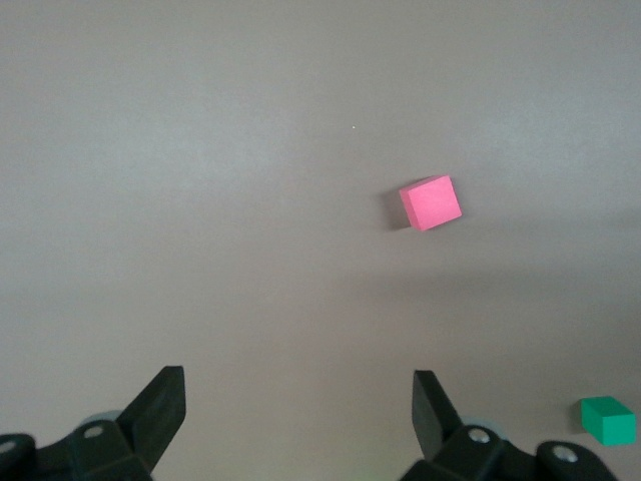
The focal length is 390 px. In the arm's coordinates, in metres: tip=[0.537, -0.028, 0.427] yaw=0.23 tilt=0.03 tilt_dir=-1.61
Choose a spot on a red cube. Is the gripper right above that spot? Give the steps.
Red cube: pixel (430, 203)
Going straight down, the gripper lands at: (319, 251)
Offset right in the picture ≈ 0.153 m
Offset up in the picture ≈ 0.071 m
Picture right, in the arm's axes = (cos(yaw), sin(yaw)) = (cos(0.23), sin(0.23)) = (0.974, 0.228)
Picture up, in the arm's axes = (-sin(yaw), cos(yaw)) = (-0.228, 0.974)
Move = offset right × picture right + offset up × picture up = 0.153 × (0.974, 0.228) + 0.071 × (-0.228, 0.974) = (0.133, 0.104) m
New position = tip + move = (0.537, -0.028) + (0.133, 0.104) = (0.670, 0.076) m
Distance to move = √(0.133² + 0.104²) = 0.169 m
Lined up (within 0.02 m)? 0.169 ≥ 0.02, so no
